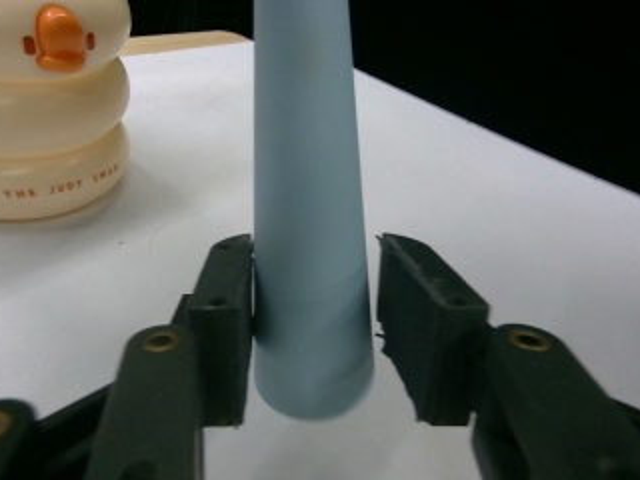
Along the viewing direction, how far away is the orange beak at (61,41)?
147 mm, roughly.
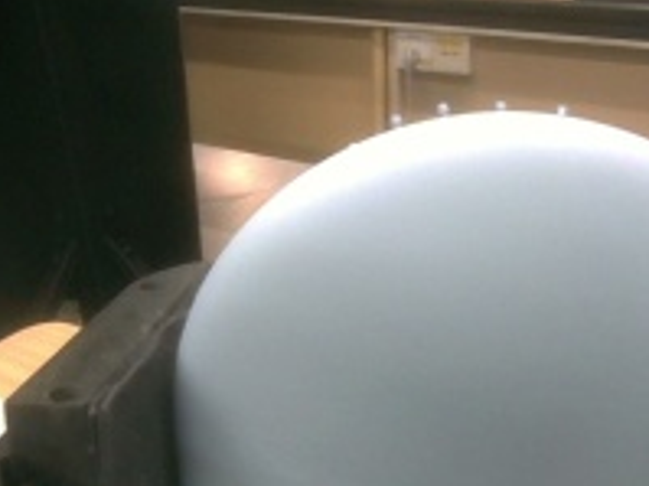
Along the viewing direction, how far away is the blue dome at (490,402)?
68 mm, roughly.
